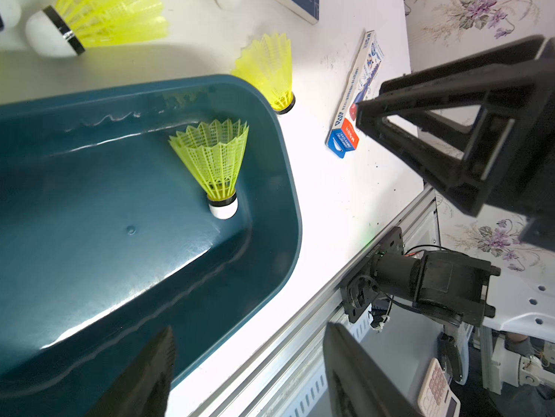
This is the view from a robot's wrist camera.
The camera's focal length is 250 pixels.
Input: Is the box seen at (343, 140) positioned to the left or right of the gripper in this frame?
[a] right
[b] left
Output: a
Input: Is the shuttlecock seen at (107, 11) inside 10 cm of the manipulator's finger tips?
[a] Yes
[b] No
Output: b
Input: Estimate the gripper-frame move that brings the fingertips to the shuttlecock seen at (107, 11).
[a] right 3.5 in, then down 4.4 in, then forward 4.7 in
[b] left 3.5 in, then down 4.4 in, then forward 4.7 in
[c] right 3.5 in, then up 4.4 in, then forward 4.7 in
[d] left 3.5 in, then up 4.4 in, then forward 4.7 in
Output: d
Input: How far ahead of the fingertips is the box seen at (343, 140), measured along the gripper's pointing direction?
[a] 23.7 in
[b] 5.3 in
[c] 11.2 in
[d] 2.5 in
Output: c
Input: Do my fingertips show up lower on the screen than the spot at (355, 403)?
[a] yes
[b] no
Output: b
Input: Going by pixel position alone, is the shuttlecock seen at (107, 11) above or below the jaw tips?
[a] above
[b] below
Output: a
